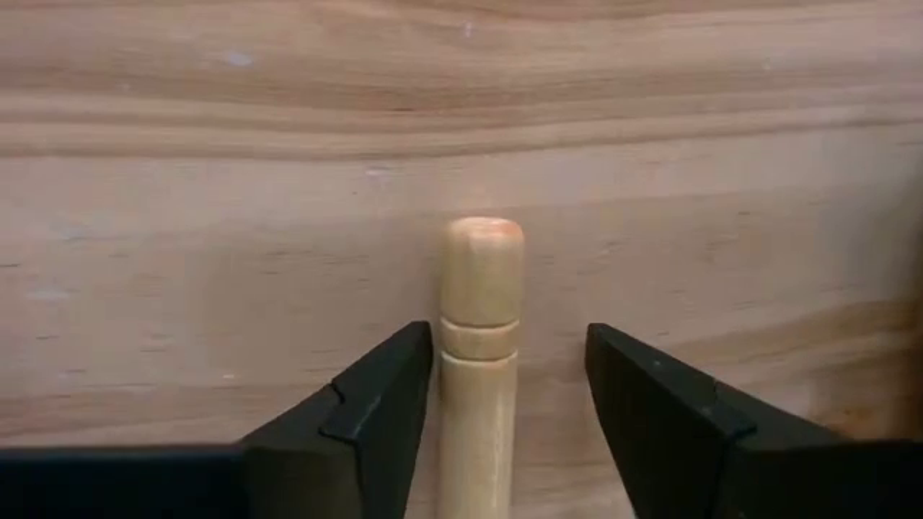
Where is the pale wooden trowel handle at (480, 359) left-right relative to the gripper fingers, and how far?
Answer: left 0.9 centimeters
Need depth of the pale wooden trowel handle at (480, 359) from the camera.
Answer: about 8.9 centimeters
